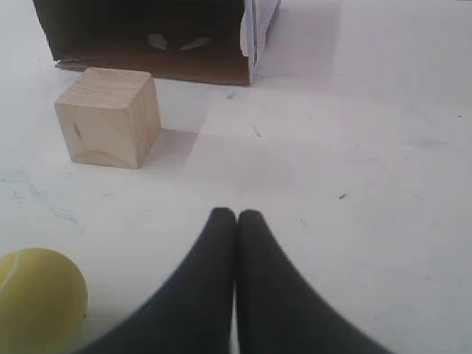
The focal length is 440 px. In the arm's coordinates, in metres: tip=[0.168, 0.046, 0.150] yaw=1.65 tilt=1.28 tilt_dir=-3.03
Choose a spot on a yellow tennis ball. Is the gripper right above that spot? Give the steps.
Yellow tennis ball: at (27, 301)
Where the gripper would land: below the image
Gap right in the image ~ -0.113 m
Gap up in the image ~ 0.051 m
Image right, in the arm's axes = (cos(yaw), sin(yaw)) = (cos(1.65), sin(1.65)) = (-0.079, 0.997)
Image up, in the arm's axes = (-sin(yaw), cos(yaw)) = (-0.997, -0.079)
Move = gap right * image right + gap up * image up = -0.113 * (-0.079, 0.997) + 0.051 * (-0.997, -0.079) = (-0.042, -0.117) m
Target = tip + move = (0.168, 0.046) + (-0.042, -0.117) = (0.126, -0.071) m
Distance to move = sqrt((-0.042)**2 + (-0.117)**2) = 0.124 m
Lined up (within 0.02 m)? 0.124 >= 0.02, so no
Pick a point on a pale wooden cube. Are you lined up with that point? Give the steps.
Pale wooden cube: at (108, 112)
Where the gripper would land: below the image
Gap right in the image ~ -0.108 m
Gap up in the image ~ 0.208 m
Image right, in the arm's axes = (cos(yaw), sin(yaw)) = (cos(1.65), sin(1.65)) = (-0.079, 0.997)
Image up, in the arm's axes = (-sin(yaw), cos(yaw)) = (-0.997, -0.079)
Move = gap right * image right + gap up * image up = -0.108 * (-0.079, 0.997) + 0.208 * (-0.997, -0.079) = (-0.199, -0.124) m
Target = tip + move = (0.168, 0.046) + (-0.199, -0.124) = (-0.031, -0.078) m
Distance to move = sqrt((-0.199)**2 + (-0.124)**2) = 0.234 m
Lined up (within 0.02 m)? 0.234 >= 0.02, so no
